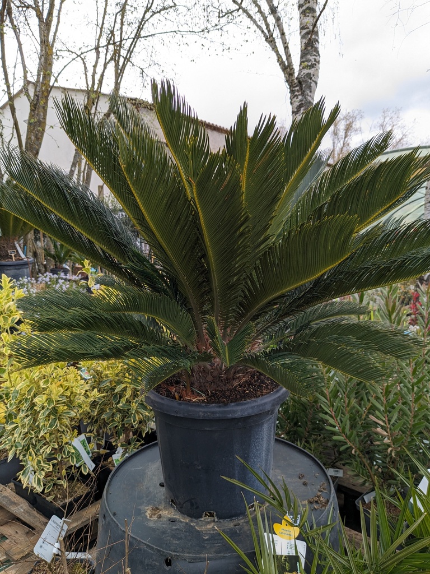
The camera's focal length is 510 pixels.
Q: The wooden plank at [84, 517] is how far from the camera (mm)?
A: 1889 millimeters
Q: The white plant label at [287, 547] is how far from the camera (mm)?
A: 1334 millimeters
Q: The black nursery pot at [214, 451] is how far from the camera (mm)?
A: 1513 millimeters
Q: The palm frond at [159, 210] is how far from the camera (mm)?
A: 1349 millimeters
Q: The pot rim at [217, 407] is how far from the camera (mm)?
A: 1443 millimeters
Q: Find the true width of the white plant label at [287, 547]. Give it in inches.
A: 2.6 inches
